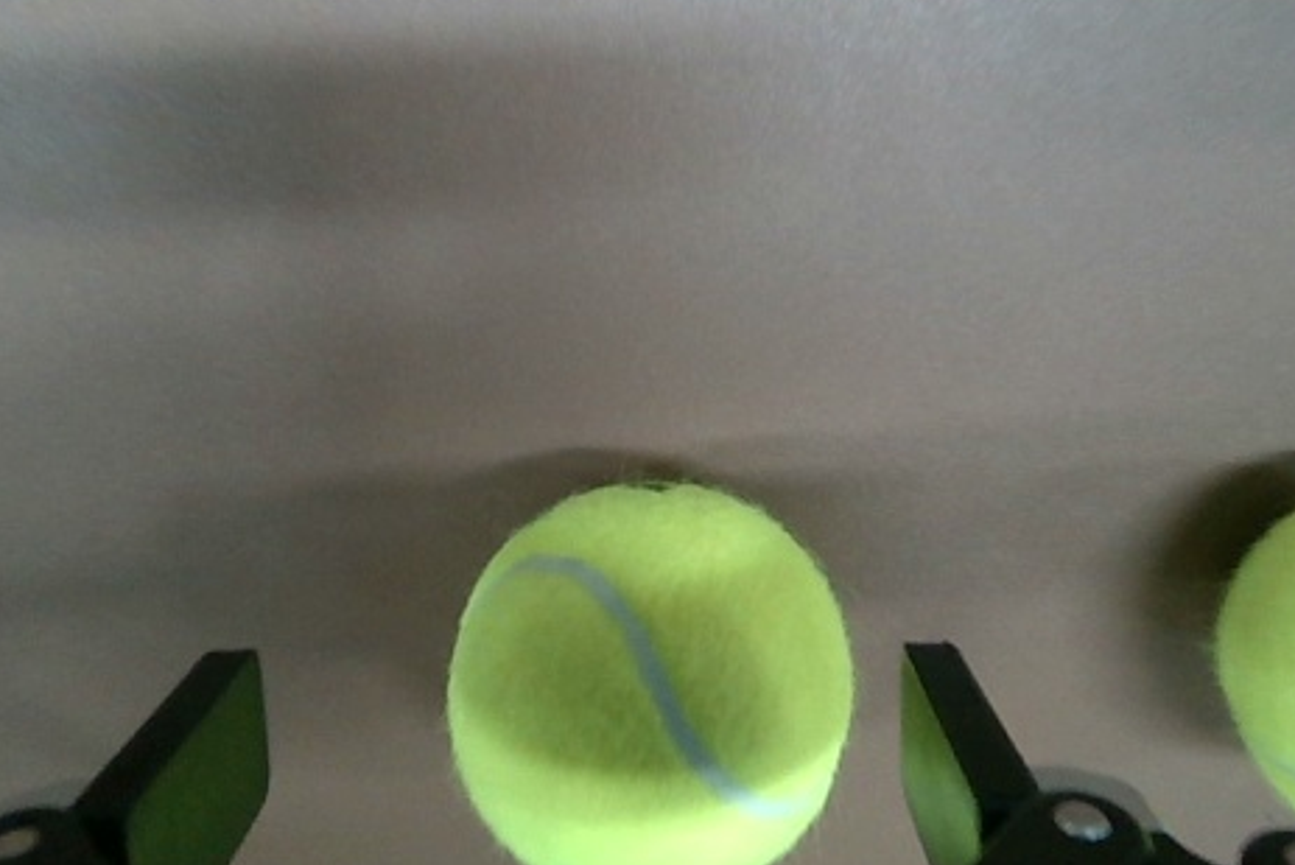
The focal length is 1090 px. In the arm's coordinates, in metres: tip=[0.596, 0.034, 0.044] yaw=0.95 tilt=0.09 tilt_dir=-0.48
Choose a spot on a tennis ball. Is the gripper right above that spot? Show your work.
Tennis ball: at (650, 729)
Going straight down, the gripper lands at: (584, 670)
Offset right in the picture ≈ 0.010 m
Offset up in the picture ≈ 0.000 m
Picture right, in the arm's axes = (cos(yaw), sin(yaw)) = (cos(0.95), sin(0.95)) = (0.582, 0.813)
Picture up, in the arm's axes = (-sin(yaw), cos(yaw)) = (-0.813, 0.582)
Move = offset right * picture right + offset up * picture up = 0.010 * (0.582, 0.813) + 0.000 * (-0.813, 0.582) = (0.006, 0.008) m
Target = tip + move = (0.596, 0.034) + (0.006, 0.008) = (0.602, 0.042) m
Length of the move = sqrt(0.006^2 + 0.008^2) = 0.010 m
Lined up (within 0.02 m)? 0.010 < 0.02, so yes
